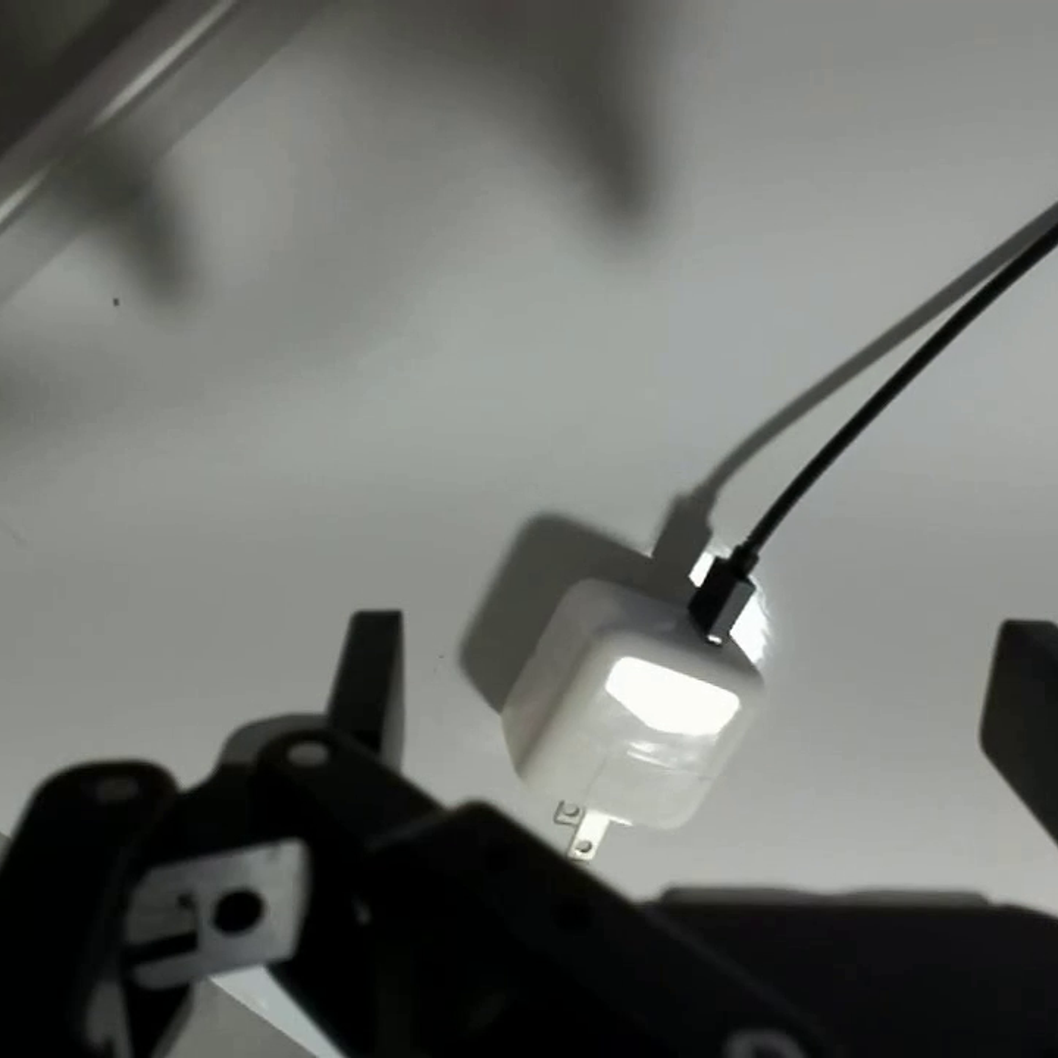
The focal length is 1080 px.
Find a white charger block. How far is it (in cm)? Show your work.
Position in the image: (631, 707)
Edges: (532, 655), (726, 762)
Apparent span = √((726 − 532)² + (762 − 655)²) = 222 px
Physical span ≈ 4.9 cm
Distance from the camera = focal length × physical span ÷ apparent span = 1080 × 4.9 ÷ 222 = 23.8 cm
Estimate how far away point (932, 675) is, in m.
0.278
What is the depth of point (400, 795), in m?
0.106
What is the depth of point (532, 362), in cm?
23.0
